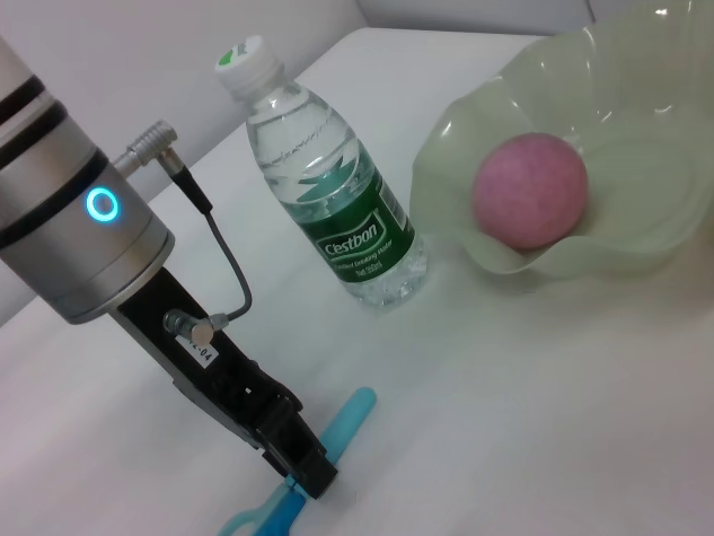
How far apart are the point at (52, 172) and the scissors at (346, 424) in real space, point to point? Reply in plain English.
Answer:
The point at (52, 172) and the scissors at (346, 424) sit about 20.2 cm from each other.
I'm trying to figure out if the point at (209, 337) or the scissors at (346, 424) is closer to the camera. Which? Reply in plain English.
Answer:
Looking at the point at (209, 337) and the scissors at (346, 424), the camera sits closer to the point at (209, 337).
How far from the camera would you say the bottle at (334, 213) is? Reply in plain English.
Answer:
The bottle at (334, 213) has a depth from the camera of 38.6 cm.
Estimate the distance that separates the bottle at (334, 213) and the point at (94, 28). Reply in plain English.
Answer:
In the real scene, the bottle at (334, 213) and the point at (94, 28) are separated by 47.7 cm, point to point.
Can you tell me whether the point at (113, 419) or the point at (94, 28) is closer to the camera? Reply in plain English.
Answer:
The point at (113, 419) and the point at (94, 28) differ in depth, and the closer of them is the point at (113, 419).
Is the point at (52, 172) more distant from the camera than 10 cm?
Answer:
Yes
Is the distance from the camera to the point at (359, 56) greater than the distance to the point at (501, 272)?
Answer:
Yes
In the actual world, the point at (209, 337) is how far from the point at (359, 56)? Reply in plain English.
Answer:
A straight line from the point at (209, 337) to the point at (359, 56) would be 55.6 cm long.
